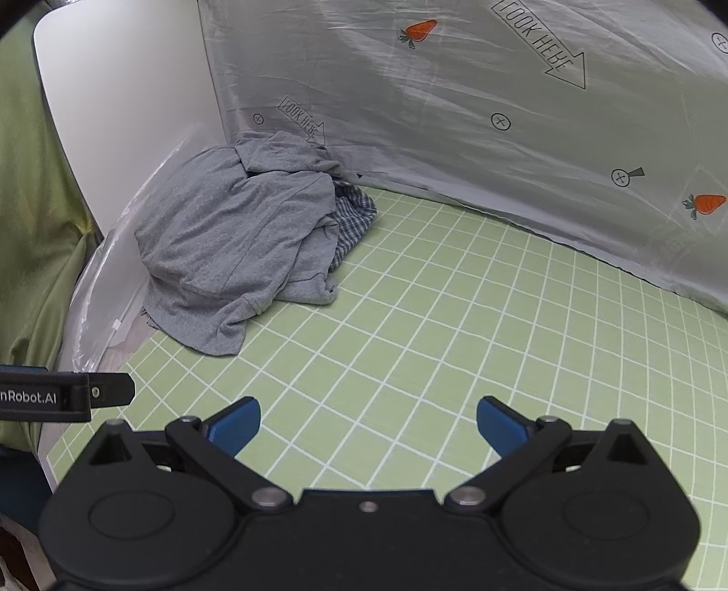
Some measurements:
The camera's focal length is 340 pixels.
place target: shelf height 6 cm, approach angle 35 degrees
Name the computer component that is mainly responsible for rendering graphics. the graphics card (GPU)
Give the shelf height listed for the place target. 6 cm
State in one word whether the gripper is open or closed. open
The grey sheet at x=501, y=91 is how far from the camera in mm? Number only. 375
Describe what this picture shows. A black gripper with blue pads is held over a green gridded surface, with a heap of grey and checked fabric at the back left and a silvery sheet printed with carrots and arrows behind it.
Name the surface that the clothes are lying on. a green mat with white grid lines
